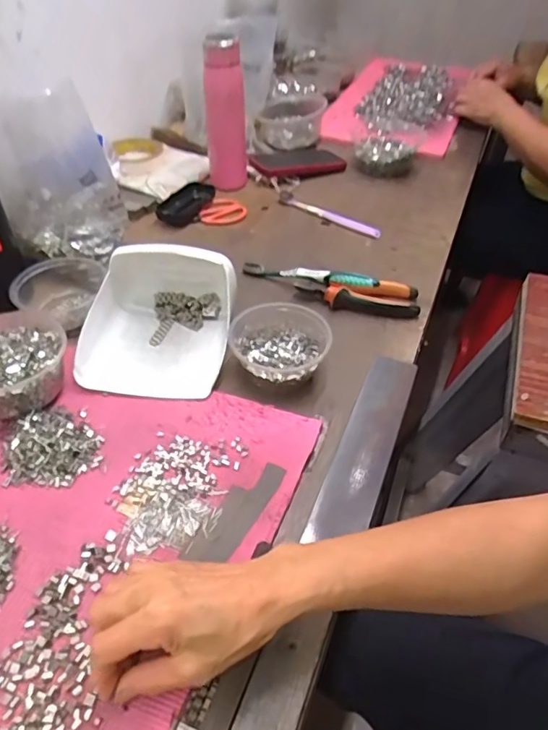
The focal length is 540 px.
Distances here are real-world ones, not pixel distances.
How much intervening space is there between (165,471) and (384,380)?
0.25 m

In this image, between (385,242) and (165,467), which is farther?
(385,242)

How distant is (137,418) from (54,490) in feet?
0.33

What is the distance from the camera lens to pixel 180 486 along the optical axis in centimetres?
46.9

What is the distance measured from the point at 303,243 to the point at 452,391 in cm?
42.2

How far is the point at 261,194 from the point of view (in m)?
0.89

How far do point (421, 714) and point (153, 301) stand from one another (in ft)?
1.71

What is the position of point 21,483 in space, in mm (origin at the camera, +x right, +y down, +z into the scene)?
(-222, 104, 472)

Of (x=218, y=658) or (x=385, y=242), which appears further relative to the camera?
(x=385, y=242)

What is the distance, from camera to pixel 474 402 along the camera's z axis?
3.173ft

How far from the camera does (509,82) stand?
1165mm

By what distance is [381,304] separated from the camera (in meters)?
0.66

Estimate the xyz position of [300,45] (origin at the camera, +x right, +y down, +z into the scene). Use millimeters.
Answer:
(70, -845, 1420)

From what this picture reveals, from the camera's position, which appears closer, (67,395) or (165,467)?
(165,467)

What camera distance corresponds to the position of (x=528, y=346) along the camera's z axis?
0.68 m

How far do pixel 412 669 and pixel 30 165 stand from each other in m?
0.70

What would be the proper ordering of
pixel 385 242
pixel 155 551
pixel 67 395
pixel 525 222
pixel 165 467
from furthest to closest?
1. pixel 525 222
2. pixel 385 242
3. pixel 67 395
4. pixel 165 467
5. pixel 155 551

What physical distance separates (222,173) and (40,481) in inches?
24.38

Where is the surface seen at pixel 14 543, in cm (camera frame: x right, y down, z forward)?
(-20.7, 14.3, 43.0)

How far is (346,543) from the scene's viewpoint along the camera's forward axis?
1.217 feet

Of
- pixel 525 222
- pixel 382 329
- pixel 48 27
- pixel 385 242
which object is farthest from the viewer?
pixel 525 222

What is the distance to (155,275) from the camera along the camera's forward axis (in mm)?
630

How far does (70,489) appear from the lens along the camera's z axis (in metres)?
0.47
